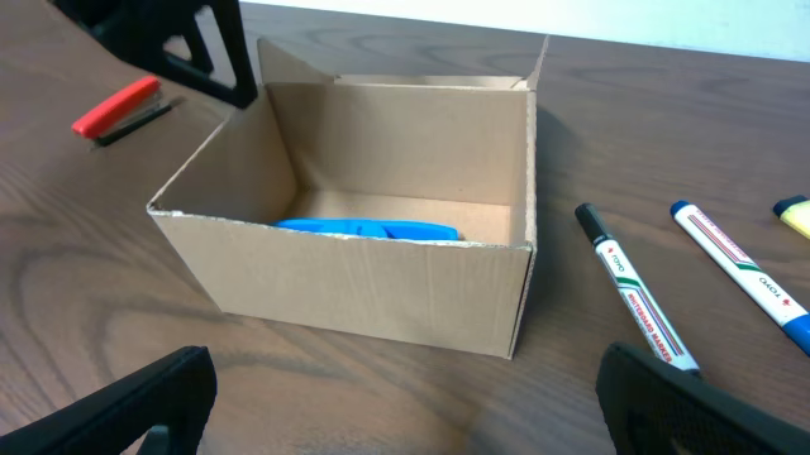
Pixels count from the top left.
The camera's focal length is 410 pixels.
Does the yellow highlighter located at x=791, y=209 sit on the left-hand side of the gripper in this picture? No
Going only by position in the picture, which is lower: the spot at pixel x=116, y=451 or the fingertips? The spot at pixel x=116, y=451
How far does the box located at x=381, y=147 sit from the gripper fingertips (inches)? About 9.1 inches
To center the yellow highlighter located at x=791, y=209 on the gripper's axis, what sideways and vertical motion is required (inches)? Right 10.6 inches and down 1.4 inches
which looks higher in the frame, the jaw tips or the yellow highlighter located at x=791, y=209 The yellow highlighter located at x=791, y=209
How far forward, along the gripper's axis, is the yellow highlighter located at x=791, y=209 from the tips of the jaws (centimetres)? About 19.1 centimetres
